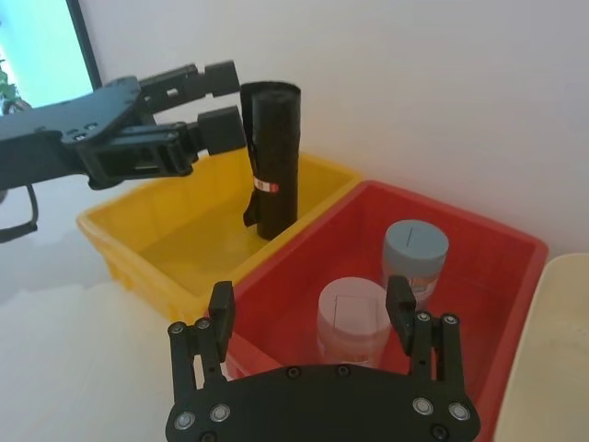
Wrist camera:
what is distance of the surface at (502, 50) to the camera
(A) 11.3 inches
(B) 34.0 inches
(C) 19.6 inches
A
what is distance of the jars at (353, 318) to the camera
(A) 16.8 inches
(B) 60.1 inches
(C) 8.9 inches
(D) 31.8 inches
C
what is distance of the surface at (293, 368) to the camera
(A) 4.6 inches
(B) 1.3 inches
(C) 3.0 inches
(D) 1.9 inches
A
